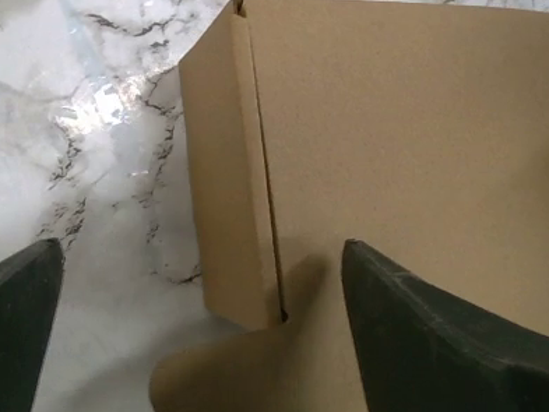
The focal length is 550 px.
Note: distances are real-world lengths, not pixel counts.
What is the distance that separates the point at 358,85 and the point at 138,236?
8.9cm

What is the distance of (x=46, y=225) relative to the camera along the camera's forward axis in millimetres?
173

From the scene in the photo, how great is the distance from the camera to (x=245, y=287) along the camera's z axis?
16.3 centimetres

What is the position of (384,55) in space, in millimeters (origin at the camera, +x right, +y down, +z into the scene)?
(35, -48, 177)

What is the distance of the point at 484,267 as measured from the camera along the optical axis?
0.188 m

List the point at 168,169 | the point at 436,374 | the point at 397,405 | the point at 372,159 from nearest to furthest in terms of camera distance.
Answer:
the point at 436,374 → the point at 397,405 → the point at 372,159 → the point at 168,169

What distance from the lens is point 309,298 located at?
6.18 inches

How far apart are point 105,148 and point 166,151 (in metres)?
0.022

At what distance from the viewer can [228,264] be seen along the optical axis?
0.567 ft

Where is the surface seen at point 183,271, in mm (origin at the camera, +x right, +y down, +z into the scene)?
(-33, 23, 195)

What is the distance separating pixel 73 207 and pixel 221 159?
5.3 centimetres

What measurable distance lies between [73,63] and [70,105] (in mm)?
15

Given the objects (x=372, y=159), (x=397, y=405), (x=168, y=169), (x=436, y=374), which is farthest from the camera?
(x=168, y=169)

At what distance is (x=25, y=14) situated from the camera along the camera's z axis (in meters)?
0.172

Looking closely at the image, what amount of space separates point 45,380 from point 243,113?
0.106m

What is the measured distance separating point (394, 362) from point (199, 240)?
0.098 m

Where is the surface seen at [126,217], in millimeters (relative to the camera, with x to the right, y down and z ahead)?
(-51, 4, 186)

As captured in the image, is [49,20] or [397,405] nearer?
[397,405]

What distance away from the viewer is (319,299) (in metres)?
0.158

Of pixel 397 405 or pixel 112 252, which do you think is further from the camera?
pixel 112 252

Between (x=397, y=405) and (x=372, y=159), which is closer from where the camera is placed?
(x=397, y=405)

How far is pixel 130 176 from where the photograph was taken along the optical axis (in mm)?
187

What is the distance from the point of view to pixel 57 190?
0.175 meters
